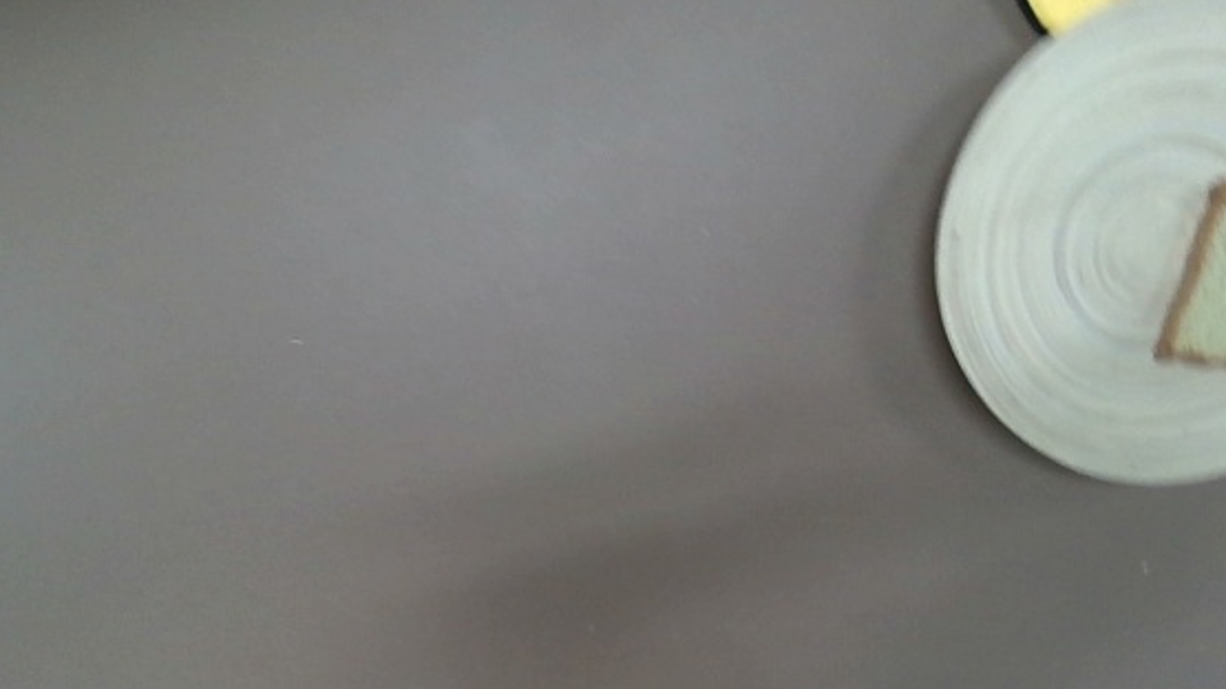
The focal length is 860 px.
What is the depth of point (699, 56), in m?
0.527
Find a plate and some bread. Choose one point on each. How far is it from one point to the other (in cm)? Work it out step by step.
Plate: at (1092, 160), depth ≈ 51.8 cm
Bread: at (1224, 321), depth ≈ 53.6 cm
Gap in the image plane ≈ 13.5 cm
Depth gap = 53.6 - 51.8 = 1.8 cm
Straight-line distance = sqrt(gap in the image plane^2 + depth gap^2) = sqrt(13.5^2 + 1.8^2) = 13.6 cm
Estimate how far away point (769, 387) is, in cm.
56.6
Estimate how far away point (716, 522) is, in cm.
58.3
